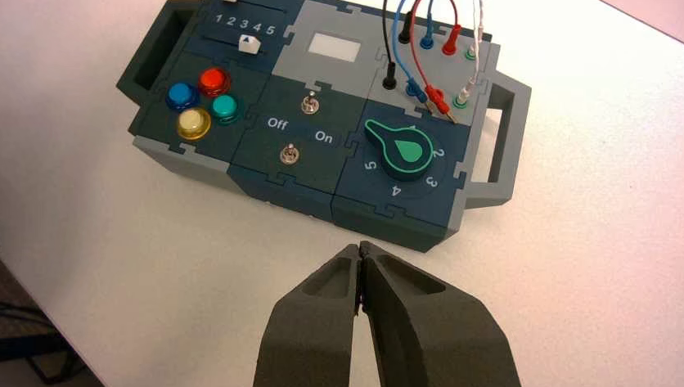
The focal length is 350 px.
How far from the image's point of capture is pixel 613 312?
0.345 m

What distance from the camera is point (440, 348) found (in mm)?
70

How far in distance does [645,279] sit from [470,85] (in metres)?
0.270

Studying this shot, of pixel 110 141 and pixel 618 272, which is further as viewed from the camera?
pixel 110 141

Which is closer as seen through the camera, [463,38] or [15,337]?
[463,38]

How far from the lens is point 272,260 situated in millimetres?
369

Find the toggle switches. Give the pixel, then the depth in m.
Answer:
(311, 105), 0.328 m

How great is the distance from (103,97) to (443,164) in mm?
428

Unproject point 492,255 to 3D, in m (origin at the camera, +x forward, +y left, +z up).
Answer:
(0.365, -0.157, -0.065)

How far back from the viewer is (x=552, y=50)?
17.43 inches

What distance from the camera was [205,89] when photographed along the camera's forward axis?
33.1cm

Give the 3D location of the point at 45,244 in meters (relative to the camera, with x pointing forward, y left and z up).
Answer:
(0.382, 0.333, -0.057)

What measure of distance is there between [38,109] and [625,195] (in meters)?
0.709

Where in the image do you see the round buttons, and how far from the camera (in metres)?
[213, 81], 0.327 metres

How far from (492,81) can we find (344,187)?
0.176 m

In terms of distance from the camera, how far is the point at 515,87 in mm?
328

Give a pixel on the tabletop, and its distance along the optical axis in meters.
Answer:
[200,267], 0.369 meters

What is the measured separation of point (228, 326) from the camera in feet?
1.148

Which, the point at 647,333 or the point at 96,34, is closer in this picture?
the point at 647,333

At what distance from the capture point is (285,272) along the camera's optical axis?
14.38 inches
